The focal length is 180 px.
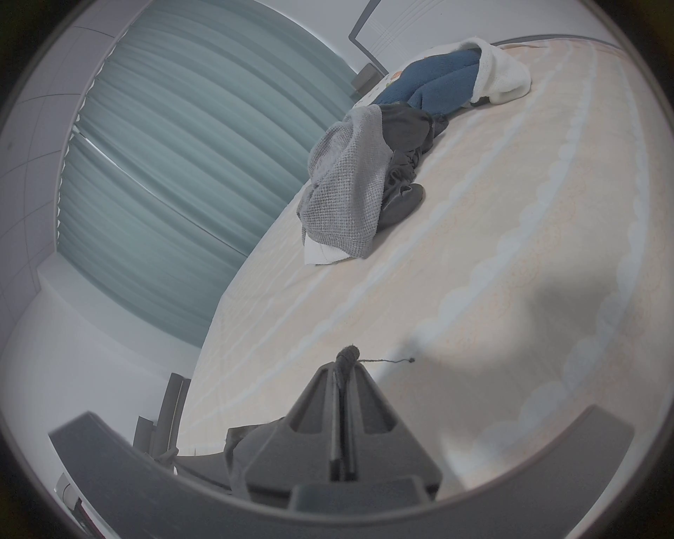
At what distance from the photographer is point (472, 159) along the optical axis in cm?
15.3

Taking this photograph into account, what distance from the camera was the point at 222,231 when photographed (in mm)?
1380

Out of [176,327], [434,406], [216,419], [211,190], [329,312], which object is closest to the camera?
[434,406]

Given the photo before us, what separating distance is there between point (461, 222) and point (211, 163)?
62.39 inches

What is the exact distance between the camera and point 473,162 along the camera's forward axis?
0.15 metres

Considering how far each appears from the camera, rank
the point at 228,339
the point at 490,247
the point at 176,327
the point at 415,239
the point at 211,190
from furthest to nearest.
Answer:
1. the point at 176,327
2. the point at 211,190
3. the point at 228,339
4. the point at 415,239
5. the point at 490,247

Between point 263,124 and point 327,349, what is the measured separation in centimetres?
149.2

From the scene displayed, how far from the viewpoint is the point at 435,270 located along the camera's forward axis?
13.2cm

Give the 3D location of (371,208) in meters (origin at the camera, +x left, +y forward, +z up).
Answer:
(-0.035, 0.175, 0.060)

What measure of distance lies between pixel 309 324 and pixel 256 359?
14.4cm

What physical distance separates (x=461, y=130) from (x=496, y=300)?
0.26 metres

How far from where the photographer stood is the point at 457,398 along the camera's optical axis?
3.00 inches

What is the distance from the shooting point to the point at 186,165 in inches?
39.80

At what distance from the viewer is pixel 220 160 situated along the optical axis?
1083 mm

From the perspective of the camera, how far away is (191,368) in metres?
1.76

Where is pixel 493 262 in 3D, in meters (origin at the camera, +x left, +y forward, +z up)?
(-0.105, 0.098, 0.004)

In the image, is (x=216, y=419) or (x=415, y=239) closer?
(x=415, y=239)

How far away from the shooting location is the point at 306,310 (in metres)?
0.24

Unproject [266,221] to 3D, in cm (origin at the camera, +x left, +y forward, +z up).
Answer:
(58.1, 142.9, 39.2)

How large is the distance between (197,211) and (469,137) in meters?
1.71

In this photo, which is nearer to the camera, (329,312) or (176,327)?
(329,312)

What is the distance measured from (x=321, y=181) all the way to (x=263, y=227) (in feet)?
4.64

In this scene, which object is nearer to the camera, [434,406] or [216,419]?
[434,406]
